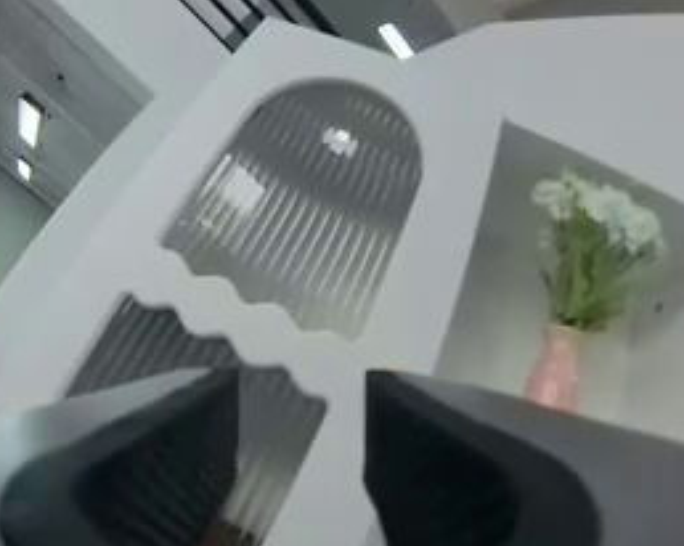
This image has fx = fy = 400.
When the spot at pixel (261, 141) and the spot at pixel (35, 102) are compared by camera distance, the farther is the spot at pixel (35, 102).
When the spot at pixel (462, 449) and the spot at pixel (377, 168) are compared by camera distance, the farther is the spot at pixel (377, 168).
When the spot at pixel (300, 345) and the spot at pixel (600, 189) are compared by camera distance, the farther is the spot at pixel (600, 189).
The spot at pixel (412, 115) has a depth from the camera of 37.9 centimetres.
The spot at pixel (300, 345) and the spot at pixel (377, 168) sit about 17.3 centimetres from each other.
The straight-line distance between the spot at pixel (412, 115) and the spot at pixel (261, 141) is 15.5 centimetres.
